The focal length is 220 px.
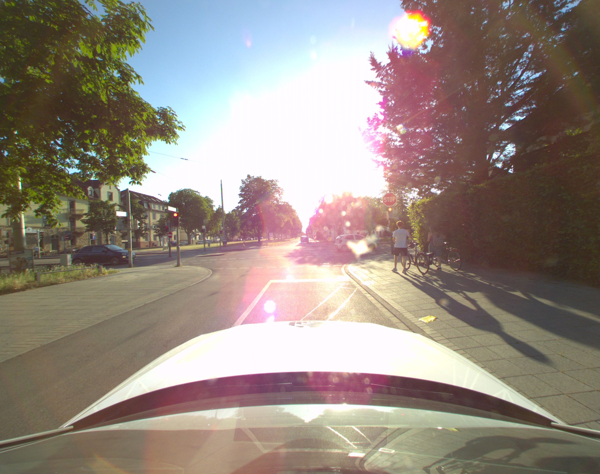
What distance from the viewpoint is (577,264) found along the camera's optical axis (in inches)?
200

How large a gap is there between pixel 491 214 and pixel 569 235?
6.65ft

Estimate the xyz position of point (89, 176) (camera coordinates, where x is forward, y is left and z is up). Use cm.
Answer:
(1045, 1000, 273)

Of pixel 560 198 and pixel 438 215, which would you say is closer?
pixel 560 198

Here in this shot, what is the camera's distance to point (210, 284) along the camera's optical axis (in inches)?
288

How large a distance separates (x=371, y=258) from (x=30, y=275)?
625 inches

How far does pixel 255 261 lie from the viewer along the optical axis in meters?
14.5

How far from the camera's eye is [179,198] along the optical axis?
59418 mm

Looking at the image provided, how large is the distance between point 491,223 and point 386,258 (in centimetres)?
588

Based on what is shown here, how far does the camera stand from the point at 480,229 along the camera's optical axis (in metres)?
7.57

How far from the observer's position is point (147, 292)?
20.8 feet

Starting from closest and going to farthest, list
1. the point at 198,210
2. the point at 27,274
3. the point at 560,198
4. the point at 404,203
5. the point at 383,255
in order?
the point at 560,198 → the point at 27,274 → the point at 383,255 → the point at 404,203 → the point at 198,210

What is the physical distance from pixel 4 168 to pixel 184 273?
718 cm

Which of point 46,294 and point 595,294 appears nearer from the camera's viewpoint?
point 595,294

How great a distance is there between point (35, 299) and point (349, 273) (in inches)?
368

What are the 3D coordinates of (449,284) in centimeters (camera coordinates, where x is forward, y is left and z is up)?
(594, -385, -127)

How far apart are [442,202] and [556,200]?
418cm

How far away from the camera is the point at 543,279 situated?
562cm

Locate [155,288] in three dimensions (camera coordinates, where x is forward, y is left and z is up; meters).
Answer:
(6.78, 4.48, -1.59)

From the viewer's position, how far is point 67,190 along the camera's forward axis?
28.5 ft

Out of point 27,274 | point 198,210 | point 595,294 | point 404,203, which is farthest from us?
point 198,210

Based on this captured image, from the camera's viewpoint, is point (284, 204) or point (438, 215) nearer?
point (438, 215)

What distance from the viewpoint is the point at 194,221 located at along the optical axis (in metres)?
61.0
